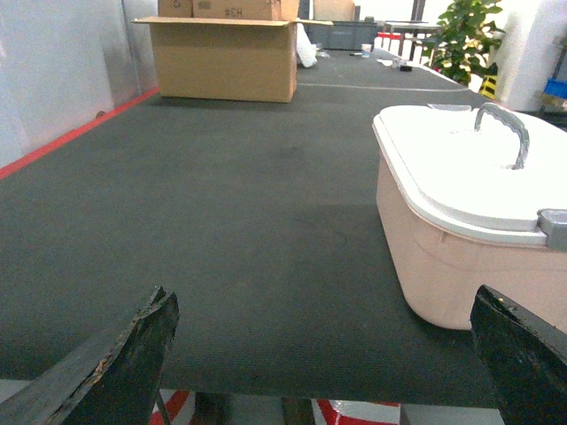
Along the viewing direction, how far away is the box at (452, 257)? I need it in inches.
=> 11.8 inches
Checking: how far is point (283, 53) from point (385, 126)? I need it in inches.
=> 31.8 inches
